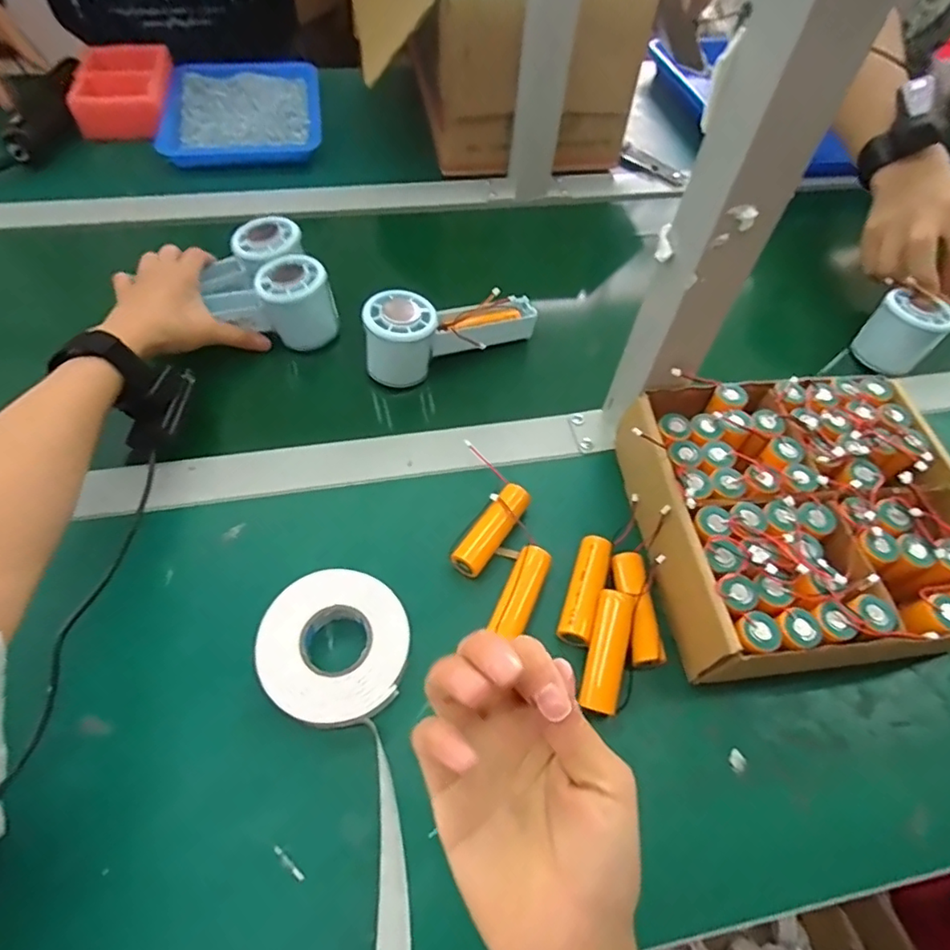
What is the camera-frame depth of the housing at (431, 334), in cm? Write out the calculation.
Opposite edges: (365, 340), (536, 323)
Physical size parallel to the image plane ~ 14.6 cm
Size in pixels = sqrt((536 - 365)**2 + (340 - 323)**2) = 172 px
Focal length ~ 570 px
Distance from the camera = focal length * physical size / size in pixels = 570 * 14.6 / 172 = 48.4 cm
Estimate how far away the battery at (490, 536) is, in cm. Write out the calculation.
Opposite edges: (523, 487), (459, 571)
Physical size parallel to the image plane ~ 7.4 cm
Size in pixels = sqrt((523 - 459)**2 + (571 - 487)**2) = 106 px
Distance from the camera = focal length * physical size / size in pixels = 570 * 7.4 / 106 = 39.8 cm
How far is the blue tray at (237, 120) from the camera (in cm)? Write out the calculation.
Opposite edges: (158, 126), (322, 122)
Physical size parallel to the image plane ~ 20.0 cm
Size in pixels = sqrt((322 - 158)**2 + (126 - 122)**2) = 164 px
Distance from the camera = focal length * physical size / size in pixels = 570 * 20.0 / 164 = 69.5 cm
